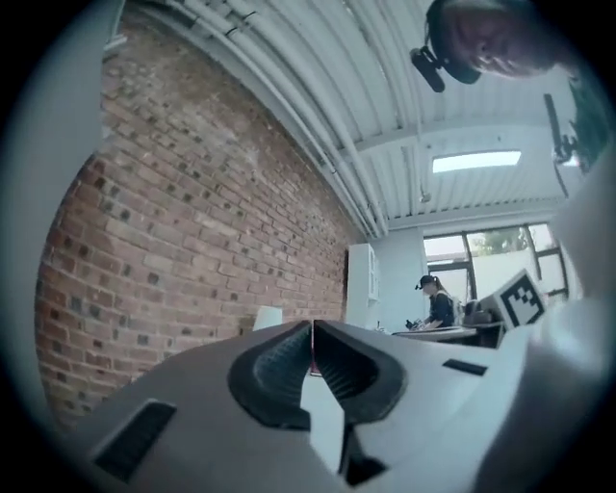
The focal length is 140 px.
(1) Now determine: the spot at (237, 189) or the spot at (195, 345), which is farther from the camera?
Solution: I think the spot at (237, 189).
(2) depth from camera for the spot at (289, 295)
(Unit: centimeters)
Solution: 94.9 cm, roughly.
(3) how much further back is the spot at (404, 160) compared to the spot at (285, 257)
(Unit: centimeters)
Solution: About 54.2 cm.
(4) Say the depth of the spot at (243, 286). (Unit: centimeters)
Solution: Looks like 68.6 cm.
(5) What depth would a depth sensor at the camera report for the spot at (345, 238), in centimeters?
Solution: About 188.0 cm.
